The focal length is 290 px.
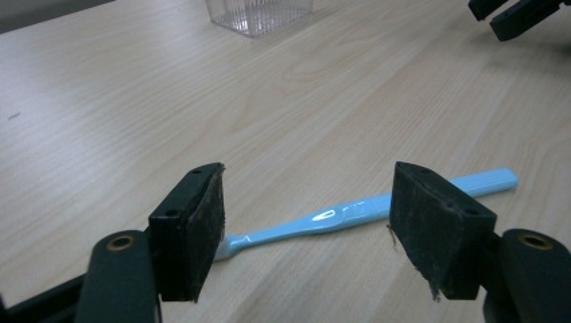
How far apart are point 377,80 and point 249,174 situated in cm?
14.1

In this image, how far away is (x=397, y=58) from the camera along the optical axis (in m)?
0.27

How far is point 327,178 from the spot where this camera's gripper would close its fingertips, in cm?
6.0

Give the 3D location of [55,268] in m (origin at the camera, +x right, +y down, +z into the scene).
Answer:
(-0.109, 0.051, 0.138)

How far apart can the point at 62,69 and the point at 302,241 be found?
28.4cm

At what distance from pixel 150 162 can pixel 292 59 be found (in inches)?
6.20

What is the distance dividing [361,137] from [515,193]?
9.0 centimetres

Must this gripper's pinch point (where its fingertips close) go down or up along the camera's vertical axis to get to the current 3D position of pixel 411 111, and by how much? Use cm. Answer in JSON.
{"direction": "up", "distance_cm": 4.5}

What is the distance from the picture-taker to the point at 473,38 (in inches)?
11.43

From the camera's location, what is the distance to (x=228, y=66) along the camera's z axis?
266 millimetres

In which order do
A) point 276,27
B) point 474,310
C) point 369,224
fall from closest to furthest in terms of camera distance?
point 474,310 → point 369,224 → point 276,27

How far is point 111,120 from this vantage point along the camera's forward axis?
216mm

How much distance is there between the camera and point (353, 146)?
0.624 feet

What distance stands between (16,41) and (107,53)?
0.12m

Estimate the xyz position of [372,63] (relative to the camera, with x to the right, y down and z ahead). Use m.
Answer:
(0.078, -0.088, 0.261)

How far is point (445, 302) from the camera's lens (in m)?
0.12

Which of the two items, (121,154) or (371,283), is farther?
(121,154)

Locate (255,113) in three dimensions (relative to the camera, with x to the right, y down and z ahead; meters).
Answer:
(-0.022, -0.035, 0.216)

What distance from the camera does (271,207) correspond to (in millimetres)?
159

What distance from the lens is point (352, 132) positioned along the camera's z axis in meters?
0.20

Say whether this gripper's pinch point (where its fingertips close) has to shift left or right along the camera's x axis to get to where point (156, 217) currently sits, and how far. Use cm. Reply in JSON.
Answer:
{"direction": "left", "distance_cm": 3.9}

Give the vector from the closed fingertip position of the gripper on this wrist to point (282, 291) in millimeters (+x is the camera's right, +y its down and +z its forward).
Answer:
(-11, 50, 15)

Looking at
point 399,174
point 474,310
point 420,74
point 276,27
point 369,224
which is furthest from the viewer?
point 276,27

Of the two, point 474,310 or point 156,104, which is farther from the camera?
point 156,104

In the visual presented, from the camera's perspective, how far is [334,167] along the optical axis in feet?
0.58

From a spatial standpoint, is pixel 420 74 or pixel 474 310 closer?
pixel 474 310

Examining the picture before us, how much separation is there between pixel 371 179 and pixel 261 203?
0.07 meters
